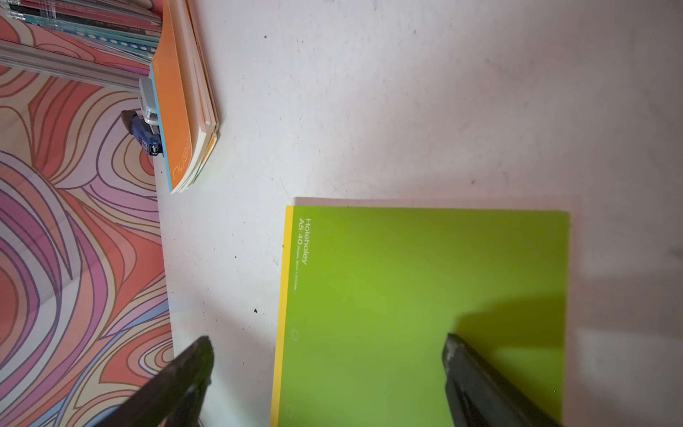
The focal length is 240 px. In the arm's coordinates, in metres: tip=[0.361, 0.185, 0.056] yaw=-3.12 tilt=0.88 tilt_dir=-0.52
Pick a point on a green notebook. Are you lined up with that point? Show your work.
Green notebook: pixel (392, 278)
Where the gripper would land if lowered vertically: (388, 316)
Gap right in the picture: about 0.001 m
Gap up in the picture: about 0.019 m
Picture right, in the arm's axes = (cos(yaw), sin(yaw)) = (cos(-3.12), sin(-3.12)) = (-1.000, -0.022)
Picture up, in the arm's axes = (-sin(yaw), cos(yaw)) = (0.022, -1.000)
Move = gap right * picture right + gap up * picture up = 0.001 * (-1.000, -0.022) + 0.019 * (0.022, -1.000) = (-0.001, -0.019) m
Goal = tip + move = (0.361, 0.185) + (-0.001, -0.019) = (0.360, 0.166) m
Distance to move = sqrt((-0.001)^2 + (-0.019)^2) = 0.019 m
Lined up (within 0.02 m)? 0.019 < 0.02, so yes
